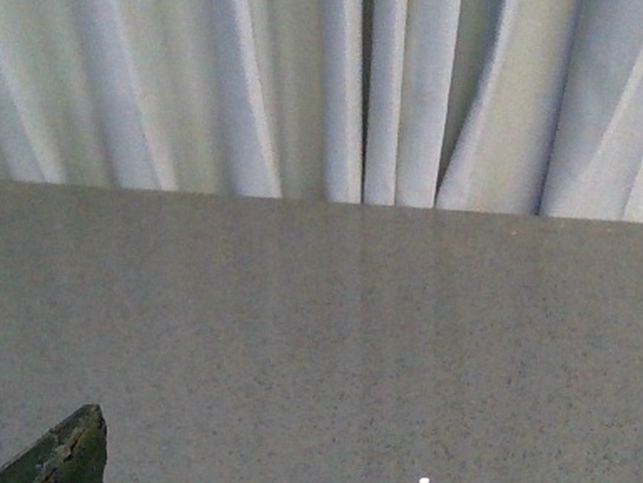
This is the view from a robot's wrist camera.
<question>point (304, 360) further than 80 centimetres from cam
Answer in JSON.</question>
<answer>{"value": false}</answer>
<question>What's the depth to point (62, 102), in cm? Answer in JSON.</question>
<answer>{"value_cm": 73.1}</answer>
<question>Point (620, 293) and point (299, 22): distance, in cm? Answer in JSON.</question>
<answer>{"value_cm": 37.5}</answer>
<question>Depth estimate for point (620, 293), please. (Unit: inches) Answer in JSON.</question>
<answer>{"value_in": 21.2}</answer>
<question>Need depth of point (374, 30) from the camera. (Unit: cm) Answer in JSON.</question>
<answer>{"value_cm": 59.8}</answer>
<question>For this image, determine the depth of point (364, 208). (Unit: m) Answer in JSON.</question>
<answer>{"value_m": 0.686}</answer>
